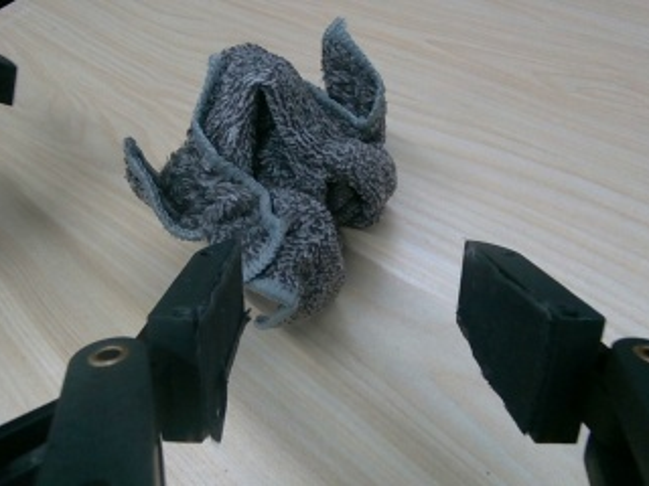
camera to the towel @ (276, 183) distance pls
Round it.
18 cm
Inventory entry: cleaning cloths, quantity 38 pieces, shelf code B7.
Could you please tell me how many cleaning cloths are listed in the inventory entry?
38 pieces
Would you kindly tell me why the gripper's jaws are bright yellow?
They're actually black, not yellow.
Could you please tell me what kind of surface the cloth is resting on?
It is resting on a pale surface with a wood-grain pattern.
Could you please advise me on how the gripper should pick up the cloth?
Close the jaws gently around a raised fold of the cloth, then lift it slowly so it doesn't slip.
